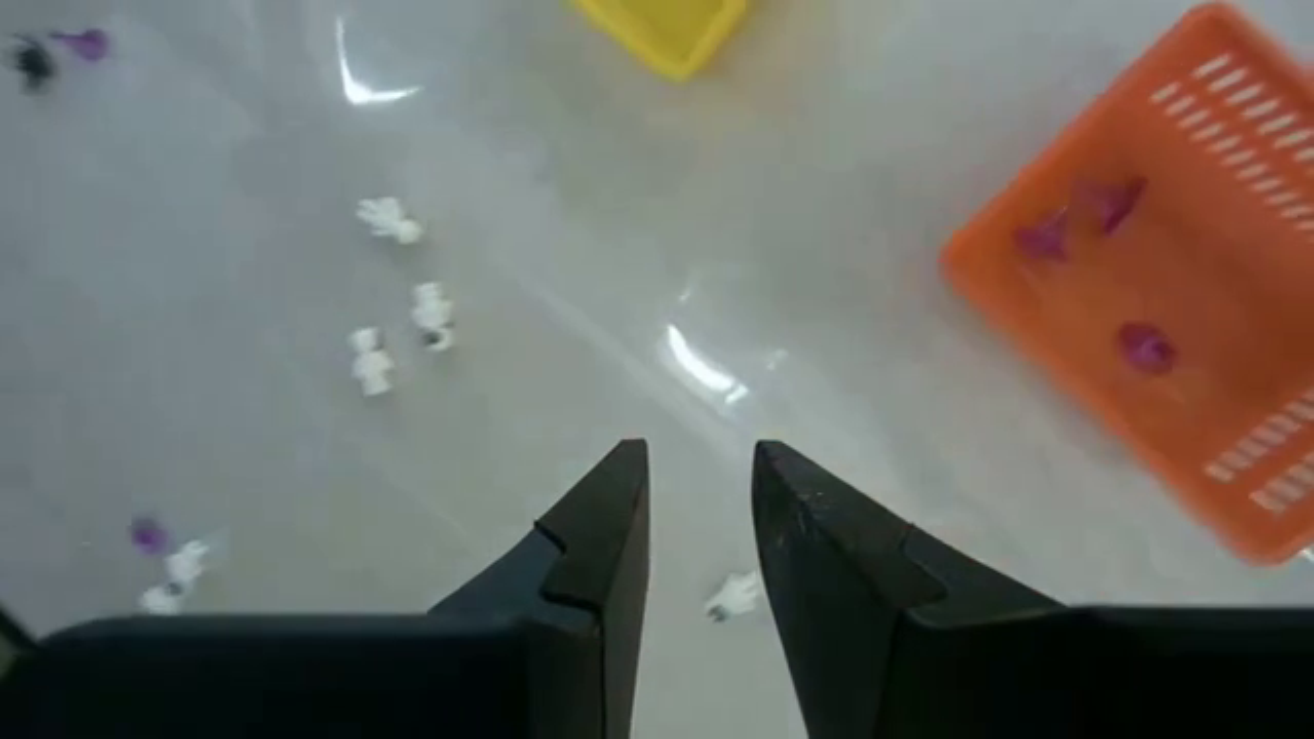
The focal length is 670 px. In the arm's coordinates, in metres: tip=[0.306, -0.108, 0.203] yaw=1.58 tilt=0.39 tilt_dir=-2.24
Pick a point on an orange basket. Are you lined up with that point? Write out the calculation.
Orange basket: pixel (1134, 263)
Where the gripper would land: (813, 359)
Gap right in the picture ≈ 0.124 m
Gap up in the picture ≈ 0.043 m
Picture right, in the arm's axes = (cos(yaw), sin(yaw)) = (cos(1.58), sin(1.58)) = (-0.009, 1.000)
Picture up, in the arm's axes = (-sin(yaw), cos(yaw)) = (-1.000, -0.009)
Move = gap right · picture right + gap up · picture up = 0.124 · (-0.009, 1.000) + 0.043 · (-1.000, -0.009) = (-0.044, 0.124) m
Goal = tip + move = (0.306, -0.108) + (-0.044, 0.124) = (0.262, 0.016) m
Length of the move = √((-0.044)² + 0.124²) = 0.132 m
Lined up (within 0.02 m)? 0.132 ≥ 0.02, so no
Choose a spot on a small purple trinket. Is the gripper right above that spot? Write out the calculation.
Small purple trinket: pixel (1142, 341)
Where the gripper would land: (813, 359)
Gap right in the picture ≈ 0.130 m
Gap up in the picture ≈ 0.012 m
Picture right, in the arm's axes = (cos(yaw), sin(yaw)) = (cos(1.58), sin(1.58)) = (-0.009, 1.000)
Picture up, in the arm's axes = (-sin(yaw), cos(yaw)) = (-1.000, -0.009)
Move = gap right · picture right + gap up · picture up = 0.130 · (-0.009, 1.000) + 0.012 · (-1.000, -0.009) = (-0.013, 0.130) m
Goal = tip + move = (0.306, -0.108) + (-0.013, 0.130) = (0.293, 0.022) m
Length of the move = √((-0.013)² + 0.130²) = 0.131 m
Lined up (within 0.02 m)? 0.131 ≥ 0.02, so no
